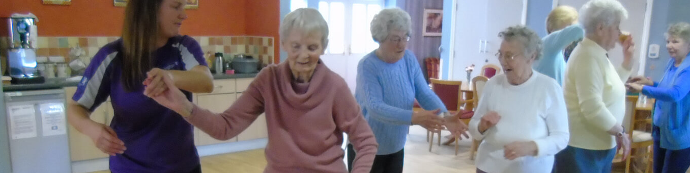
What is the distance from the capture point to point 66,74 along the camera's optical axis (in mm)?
4433

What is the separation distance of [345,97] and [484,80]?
3657 mm

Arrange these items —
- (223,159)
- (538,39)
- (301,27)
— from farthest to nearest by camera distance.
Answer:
(223,159), (538,39), (301,27)

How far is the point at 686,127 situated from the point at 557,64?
109cm

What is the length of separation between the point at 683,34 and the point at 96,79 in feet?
10.3

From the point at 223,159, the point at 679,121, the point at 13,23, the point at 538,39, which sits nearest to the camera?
the point at 538,39

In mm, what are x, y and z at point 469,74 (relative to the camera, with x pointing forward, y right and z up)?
(5687, 1434, 135)

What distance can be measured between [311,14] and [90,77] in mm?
725

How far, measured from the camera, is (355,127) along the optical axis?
144 cm

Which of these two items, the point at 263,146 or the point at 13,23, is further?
the point at 263,146

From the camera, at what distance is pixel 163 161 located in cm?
159

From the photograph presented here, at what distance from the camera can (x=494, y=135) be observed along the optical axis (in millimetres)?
1869

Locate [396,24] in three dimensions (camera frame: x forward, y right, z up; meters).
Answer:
(2.02, 0.21, 0.25)

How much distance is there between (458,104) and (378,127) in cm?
295

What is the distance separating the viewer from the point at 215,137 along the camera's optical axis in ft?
4.58

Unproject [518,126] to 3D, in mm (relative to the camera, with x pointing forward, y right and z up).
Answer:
(1831, 645, -149)

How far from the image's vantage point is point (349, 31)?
839 cm

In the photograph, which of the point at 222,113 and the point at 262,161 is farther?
the point at 262,161

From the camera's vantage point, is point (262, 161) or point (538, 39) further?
point (262, 161)

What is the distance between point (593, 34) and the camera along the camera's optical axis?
219 cm

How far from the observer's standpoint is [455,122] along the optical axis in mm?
1829

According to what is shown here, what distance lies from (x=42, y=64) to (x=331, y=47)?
4.71 meters

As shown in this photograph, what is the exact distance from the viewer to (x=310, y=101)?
140cm
